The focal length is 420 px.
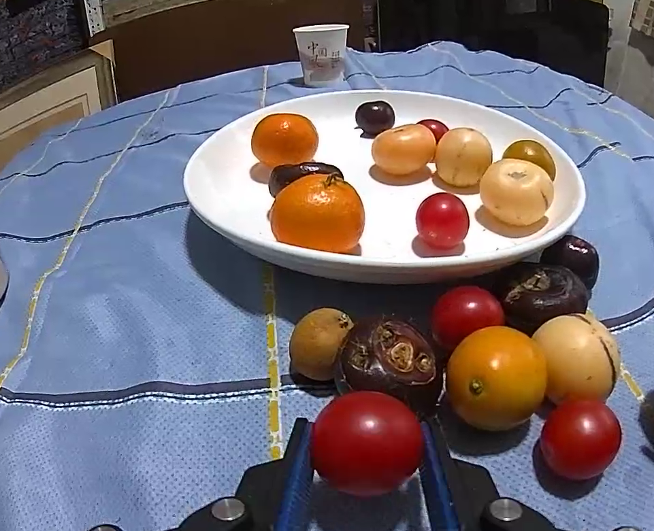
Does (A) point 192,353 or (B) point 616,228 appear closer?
(A) point 192,353

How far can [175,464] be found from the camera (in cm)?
13.9

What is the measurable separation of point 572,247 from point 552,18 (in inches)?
62.29

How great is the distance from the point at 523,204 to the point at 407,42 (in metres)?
1.260

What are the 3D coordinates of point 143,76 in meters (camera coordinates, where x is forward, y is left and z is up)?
(1.182, 0.604, 0.635)

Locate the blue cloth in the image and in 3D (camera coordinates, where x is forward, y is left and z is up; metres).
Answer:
(98, 356), at (0.185, 0.116, -0.041)

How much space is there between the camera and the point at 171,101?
560 mm

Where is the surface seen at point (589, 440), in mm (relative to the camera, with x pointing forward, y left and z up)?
(108, -86, -55)

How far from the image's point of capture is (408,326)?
14.4 centimetres

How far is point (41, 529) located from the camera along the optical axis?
11.1 cm

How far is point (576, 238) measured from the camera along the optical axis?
0.624ft

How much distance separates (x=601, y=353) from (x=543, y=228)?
0.348 ft

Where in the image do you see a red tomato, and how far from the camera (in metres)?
[367,442], 0.098 metres

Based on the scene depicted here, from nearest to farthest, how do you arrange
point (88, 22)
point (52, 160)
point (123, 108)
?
point (52, 160)
point (123, 108)
point (88, 22)

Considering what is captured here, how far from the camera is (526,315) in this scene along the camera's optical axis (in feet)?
0.548

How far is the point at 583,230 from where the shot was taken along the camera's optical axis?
0.242 m

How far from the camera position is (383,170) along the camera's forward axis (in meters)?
0.281

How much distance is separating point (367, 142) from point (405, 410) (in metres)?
0.269

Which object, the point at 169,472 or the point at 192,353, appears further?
the point at 192,353
